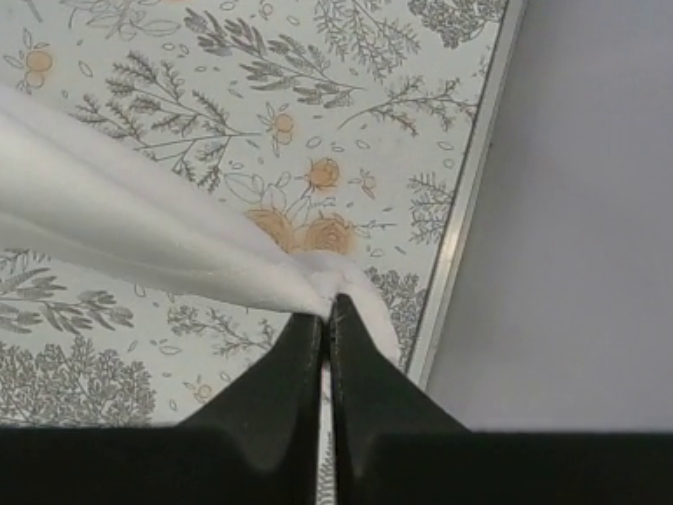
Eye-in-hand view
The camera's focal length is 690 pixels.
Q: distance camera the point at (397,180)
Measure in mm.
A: 428
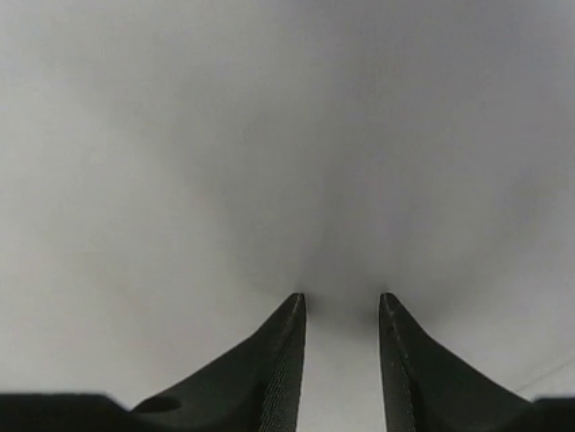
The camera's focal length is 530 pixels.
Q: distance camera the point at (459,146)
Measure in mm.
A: 122
